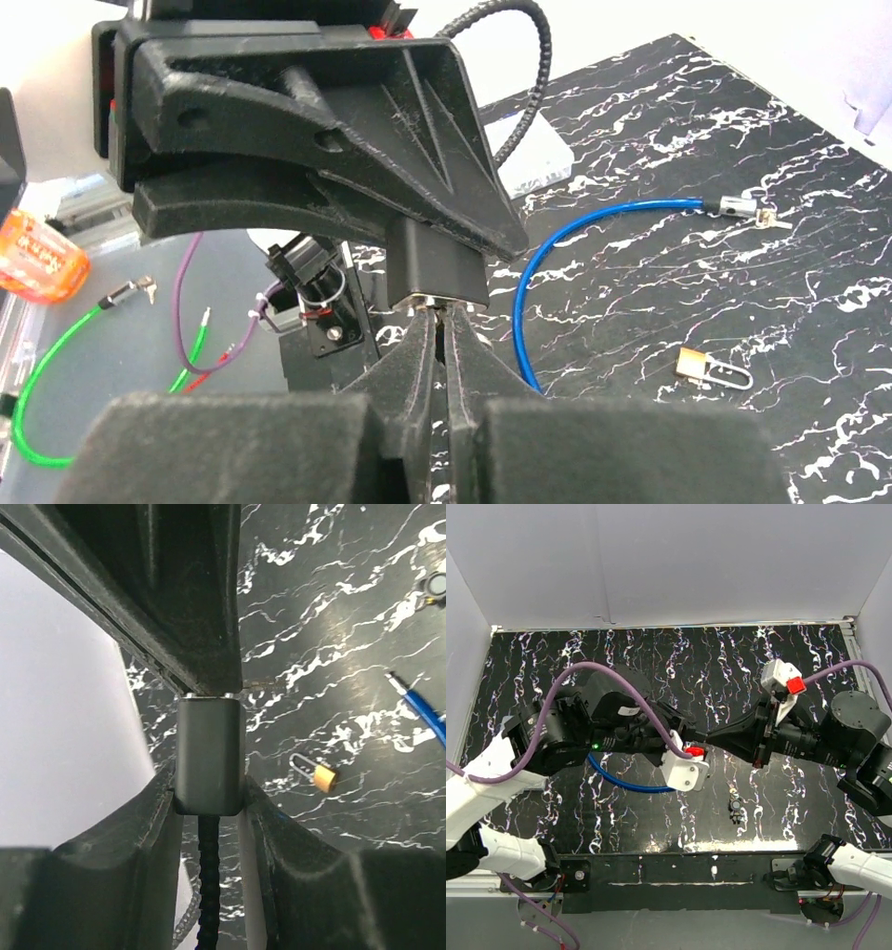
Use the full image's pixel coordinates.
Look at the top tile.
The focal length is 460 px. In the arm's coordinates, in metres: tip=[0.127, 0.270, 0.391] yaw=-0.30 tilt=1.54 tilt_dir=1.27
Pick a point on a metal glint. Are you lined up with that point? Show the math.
Metal glint: at (434, 305)
Where the gripper would land if it went straight down: (441, 315)
Gap right in the picture: about 0.001 m
Gap up in the picture: about -0.002 m
Picture right, in the arm's axes = (cos(yaw), sin(yaw)) = (cos(-0.30), sin(-0.30)) = (0.955, -0.296)
Picture up, in the arm's axes = (-sin(yaw), cos(yaw)) = (0.296, 0.955)
Move = gap right * picture right + gap up * picture up = 0.001 * (0.955, -0.296) + (-0.002) * (0.296, 0.955) = (0.000, -0.002) m
Target = tip + move = (0.127, 0.270) + (0.000, -0.002) = (0.127, 0.268) m
Length of the move = sqrt(0.000^2 + (-0.002)^2) = 0.002 m
Lined up (within 0.02 m)? 0.002 < 0.02, so yes
